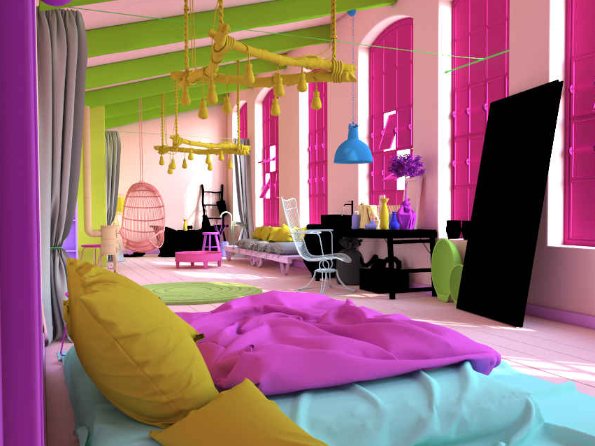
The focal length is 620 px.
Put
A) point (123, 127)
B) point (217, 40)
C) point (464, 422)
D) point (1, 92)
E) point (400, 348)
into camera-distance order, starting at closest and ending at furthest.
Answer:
point (1, 92), point (464, 422), point (400, 348), point (217, 40), point (123, 127)

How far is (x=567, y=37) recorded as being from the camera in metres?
5.96

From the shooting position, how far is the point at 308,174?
11674 mm

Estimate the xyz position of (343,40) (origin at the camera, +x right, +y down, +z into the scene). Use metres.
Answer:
(0.73, -2.88, 9.86)

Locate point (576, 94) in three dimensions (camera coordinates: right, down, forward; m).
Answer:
(2.63, -1.21, 5.89)

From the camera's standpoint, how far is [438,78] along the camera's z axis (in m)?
7.56

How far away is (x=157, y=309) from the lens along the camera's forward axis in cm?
248

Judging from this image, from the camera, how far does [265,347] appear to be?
9.39ft

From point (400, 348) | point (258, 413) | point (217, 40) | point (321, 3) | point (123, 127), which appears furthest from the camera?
point (123, 127)

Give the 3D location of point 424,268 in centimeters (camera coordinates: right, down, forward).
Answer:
(154, 55, 749)

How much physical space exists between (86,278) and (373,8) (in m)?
6.86

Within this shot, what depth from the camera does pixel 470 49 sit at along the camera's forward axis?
7.33 meters

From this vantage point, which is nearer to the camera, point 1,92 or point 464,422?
point 1,92

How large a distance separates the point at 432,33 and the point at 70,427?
634cm

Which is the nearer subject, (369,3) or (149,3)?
(149,3)

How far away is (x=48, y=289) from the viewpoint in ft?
16.3

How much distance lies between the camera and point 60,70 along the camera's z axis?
516 cm

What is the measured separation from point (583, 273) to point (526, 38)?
238 cm

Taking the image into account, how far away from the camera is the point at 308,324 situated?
3423 millimetres

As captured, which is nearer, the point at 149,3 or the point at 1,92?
the point at 1,92

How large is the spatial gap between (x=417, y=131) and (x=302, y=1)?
2.20 meters

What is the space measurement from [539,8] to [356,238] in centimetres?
391

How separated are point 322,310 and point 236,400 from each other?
170 centimetres
